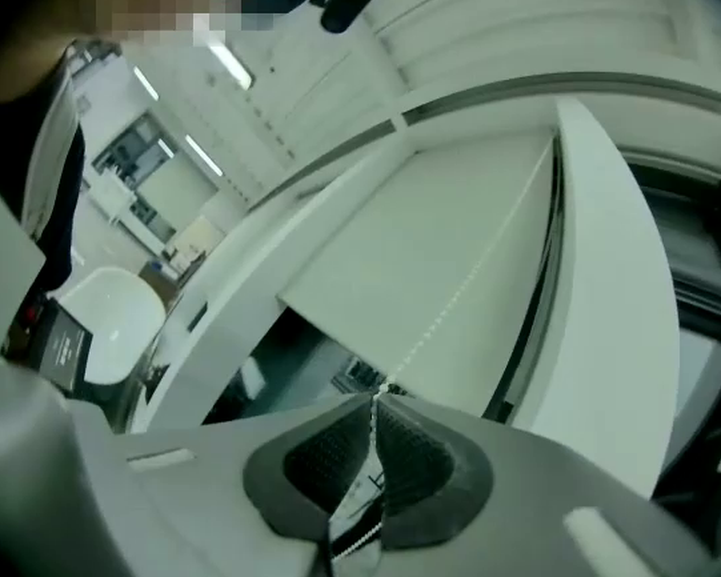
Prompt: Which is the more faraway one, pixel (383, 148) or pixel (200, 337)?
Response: pixel (383, 148)

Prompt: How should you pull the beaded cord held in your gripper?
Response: Gently and steadily, without jerking.

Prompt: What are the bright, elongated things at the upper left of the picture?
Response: They are ceiling lights.

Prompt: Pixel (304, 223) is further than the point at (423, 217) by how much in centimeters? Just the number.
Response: 19.3

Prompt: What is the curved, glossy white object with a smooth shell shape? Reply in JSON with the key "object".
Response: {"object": "chair"}

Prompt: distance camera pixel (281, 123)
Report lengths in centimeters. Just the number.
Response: 177.5

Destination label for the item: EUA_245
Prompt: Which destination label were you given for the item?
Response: The destination label is EUA_245.

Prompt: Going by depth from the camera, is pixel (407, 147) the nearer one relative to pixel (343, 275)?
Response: no

